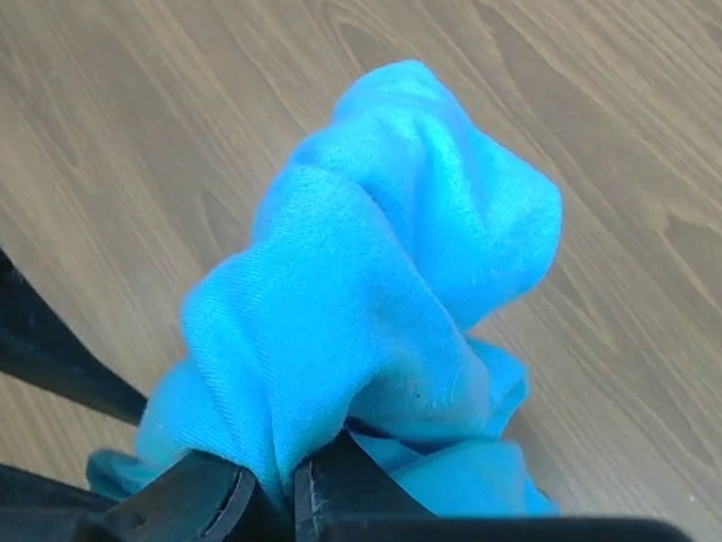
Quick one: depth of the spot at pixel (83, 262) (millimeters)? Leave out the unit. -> 450
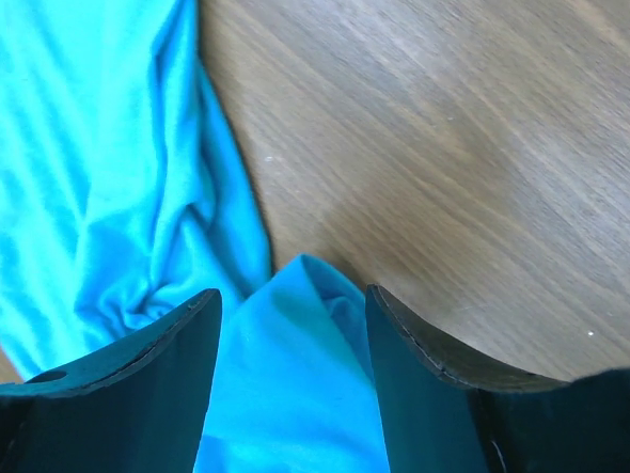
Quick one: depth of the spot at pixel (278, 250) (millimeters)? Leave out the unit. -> 204
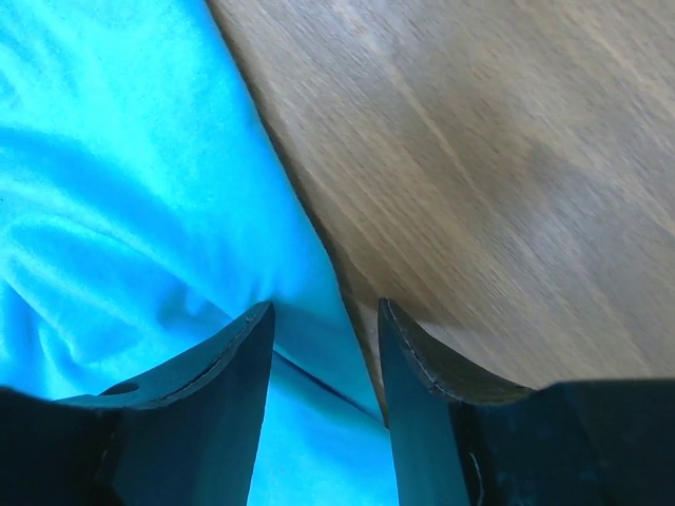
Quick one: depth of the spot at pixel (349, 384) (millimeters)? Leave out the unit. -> 163
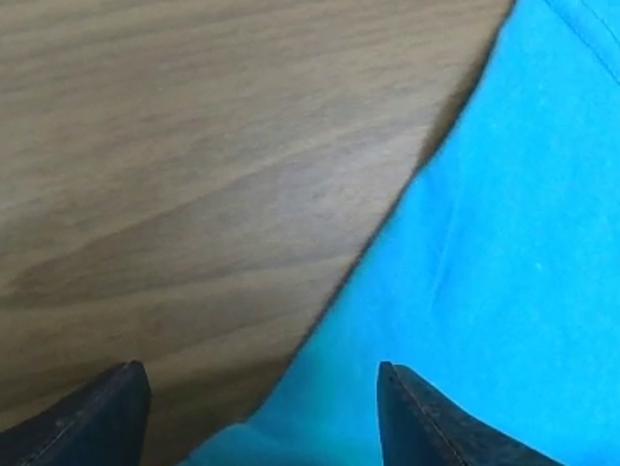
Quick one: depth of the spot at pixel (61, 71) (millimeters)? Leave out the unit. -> 144
